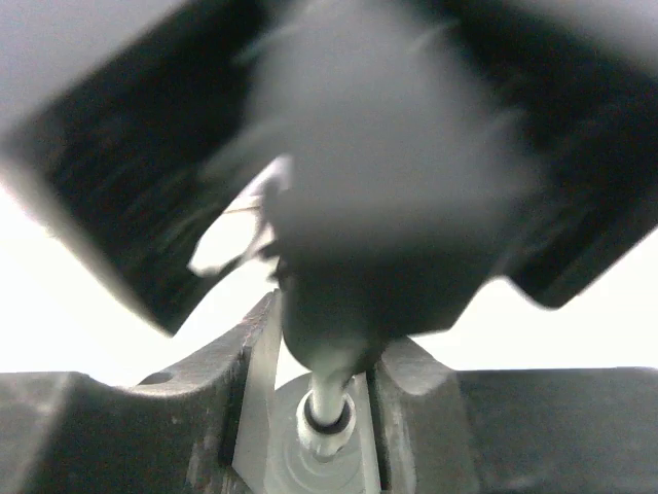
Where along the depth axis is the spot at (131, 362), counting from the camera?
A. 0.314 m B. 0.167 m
A. 0.314 m
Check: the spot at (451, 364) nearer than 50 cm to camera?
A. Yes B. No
A. Yes
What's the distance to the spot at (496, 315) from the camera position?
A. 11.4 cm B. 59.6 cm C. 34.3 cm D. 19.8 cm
C. 34.3 cm
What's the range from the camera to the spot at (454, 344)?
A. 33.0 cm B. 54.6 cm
A. 33.0 cm
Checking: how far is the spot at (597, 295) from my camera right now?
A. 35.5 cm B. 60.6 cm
A. 35.5 cm
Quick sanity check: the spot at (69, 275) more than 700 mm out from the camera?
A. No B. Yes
A. No
